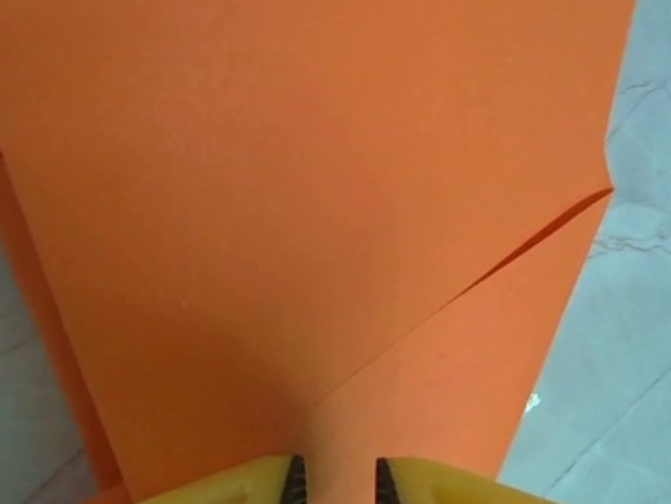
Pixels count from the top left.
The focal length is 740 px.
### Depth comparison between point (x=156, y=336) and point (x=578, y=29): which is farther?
That's point (x=578, y=29).

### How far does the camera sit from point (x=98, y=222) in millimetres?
The camera is 82 mm from point (x=98, y=222).

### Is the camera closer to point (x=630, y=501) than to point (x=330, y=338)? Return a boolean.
false

